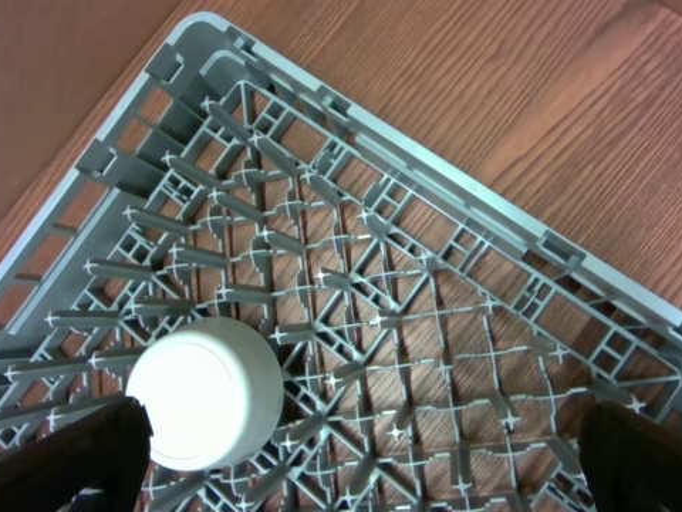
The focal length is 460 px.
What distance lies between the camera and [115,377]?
0.445 metres

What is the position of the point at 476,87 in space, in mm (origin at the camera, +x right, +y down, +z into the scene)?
(124, -154, 414)

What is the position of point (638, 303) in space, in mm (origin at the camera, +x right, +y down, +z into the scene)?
(185, 30, 276)

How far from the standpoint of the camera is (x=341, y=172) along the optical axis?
0.424 m

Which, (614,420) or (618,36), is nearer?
(614,420)

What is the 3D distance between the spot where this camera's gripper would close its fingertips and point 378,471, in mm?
318

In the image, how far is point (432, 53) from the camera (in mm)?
428

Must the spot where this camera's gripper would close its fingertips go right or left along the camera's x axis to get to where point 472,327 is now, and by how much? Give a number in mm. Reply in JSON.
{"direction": "right", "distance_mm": 105}

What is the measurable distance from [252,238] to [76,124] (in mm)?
247

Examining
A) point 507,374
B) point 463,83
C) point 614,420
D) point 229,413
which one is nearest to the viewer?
point 614,420

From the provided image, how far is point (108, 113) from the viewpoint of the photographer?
499 mm

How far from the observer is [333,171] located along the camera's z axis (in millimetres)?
420

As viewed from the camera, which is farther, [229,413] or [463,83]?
[463,83]

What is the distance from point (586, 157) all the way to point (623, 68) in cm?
8.6

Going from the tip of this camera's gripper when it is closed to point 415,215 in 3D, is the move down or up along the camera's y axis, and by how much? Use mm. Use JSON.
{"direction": "up", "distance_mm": 70}

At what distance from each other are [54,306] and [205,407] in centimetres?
20.4

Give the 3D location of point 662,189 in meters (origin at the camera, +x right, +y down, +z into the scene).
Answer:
(0.267, -0.055, 0.367)

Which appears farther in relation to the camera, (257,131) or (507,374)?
(257,131)

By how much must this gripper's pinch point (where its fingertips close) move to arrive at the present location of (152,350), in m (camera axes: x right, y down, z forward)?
(-0.142, 0.035, 0.249)

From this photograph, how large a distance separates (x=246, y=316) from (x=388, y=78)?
0.259m

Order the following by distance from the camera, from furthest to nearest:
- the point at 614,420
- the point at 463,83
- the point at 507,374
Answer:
1. the point at 463,83
2. the point at 507,374
3. the point at 614,420

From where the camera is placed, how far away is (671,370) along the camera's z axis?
1.096 ft

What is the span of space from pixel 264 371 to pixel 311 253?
11.8cm

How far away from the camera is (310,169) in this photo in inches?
16.48

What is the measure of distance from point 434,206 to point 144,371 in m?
0.263

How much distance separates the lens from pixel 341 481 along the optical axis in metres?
0.384

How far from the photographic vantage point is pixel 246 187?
1.450 feet
